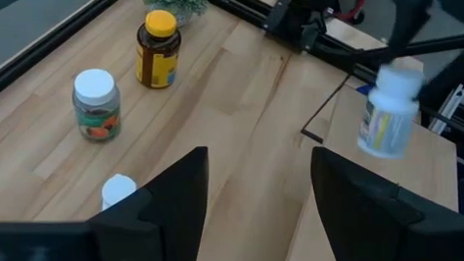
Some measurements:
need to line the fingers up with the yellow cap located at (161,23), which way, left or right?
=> left
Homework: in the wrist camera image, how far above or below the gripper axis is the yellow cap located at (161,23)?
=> up by 1.1 cm
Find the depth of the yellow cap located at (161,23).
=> 49.3 cm
